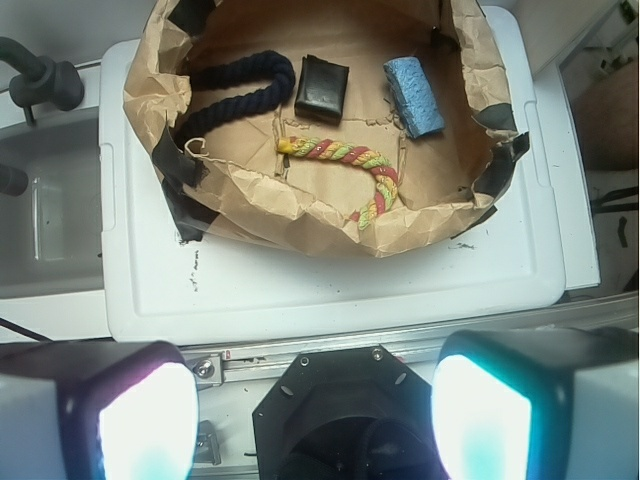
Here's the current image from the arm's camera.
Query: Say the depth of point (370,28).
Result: 310 mm.
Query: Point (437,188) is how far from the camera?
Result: 292 mm.
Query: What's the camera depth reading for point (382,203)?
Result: 292 mm.
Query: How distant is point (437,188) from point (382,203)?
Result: 51 mm.
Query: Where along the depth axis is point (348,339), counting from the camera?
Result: 302 mm.
